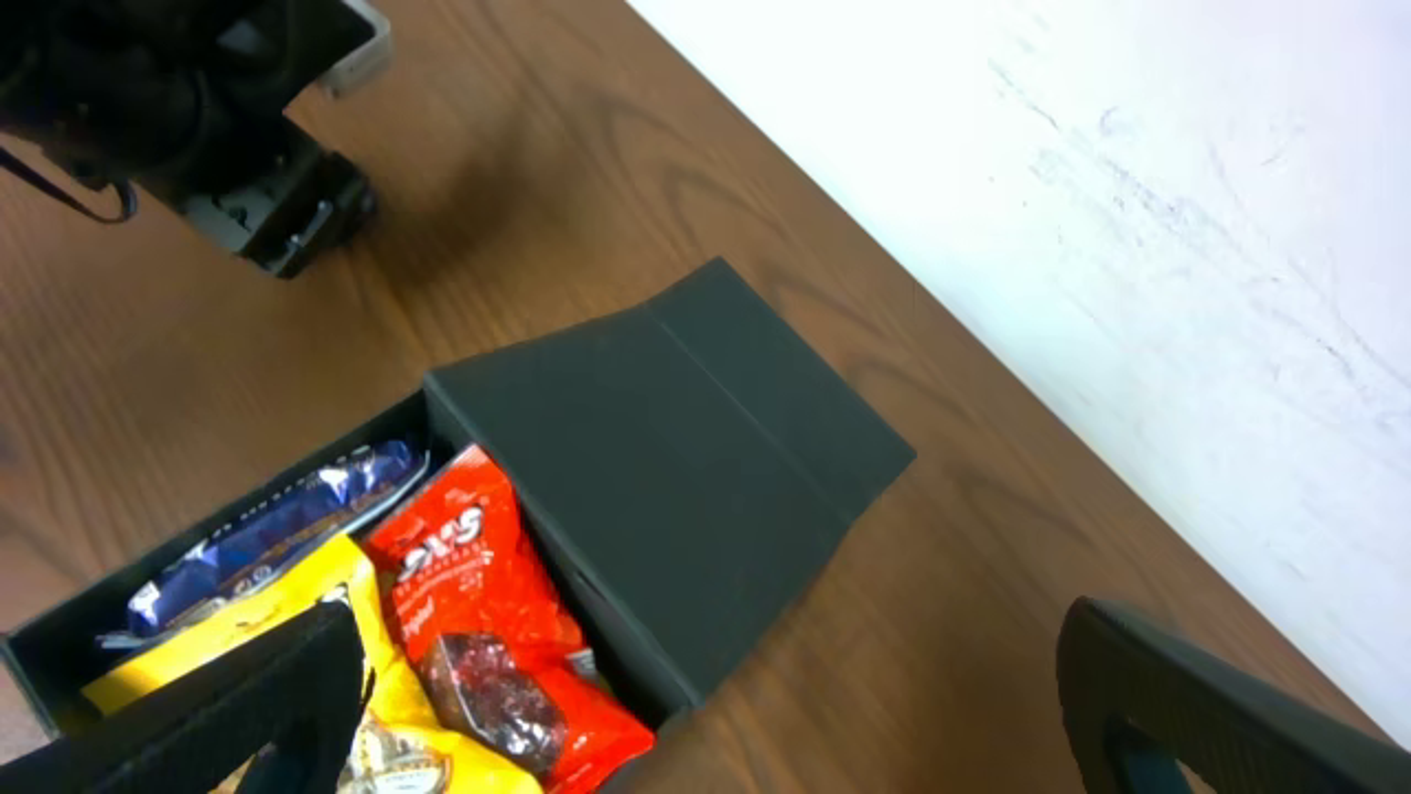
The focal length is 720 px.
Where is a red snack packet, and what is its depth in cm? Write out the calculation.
Position in the image: (481, 625)
Edge pixels: (424, 679), (558, 603)
Apparent span = √((558 − 424)² + (679 − 603)²) = 154 px
Real span ≈ 6.4 cm
Distance from the camera = focal length × real span ÷ apparent span = 720 × 6.4 ÷ 154 = 29.9 cm
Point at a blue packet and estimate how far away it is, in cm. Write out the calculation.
Position in the image: (331, 506)
Edge pixels: (244, 514), (278, 574)
Apparent span = √((278 − 244)² + (574 − 514)²) = 69 px
Real span ≈ 3.0 cm
Distance from the camera = focal length × real span ÷ apparent span = 720 × 3.0 ÷ 69 = 31.3 cm
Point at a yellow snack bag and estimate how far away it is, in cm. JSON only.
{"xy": [413, 757], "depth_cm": 27.8}
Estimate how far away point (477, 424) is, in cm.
33.7
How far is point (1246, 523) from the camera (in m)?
0.506
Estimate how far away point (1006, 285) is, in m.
0.538
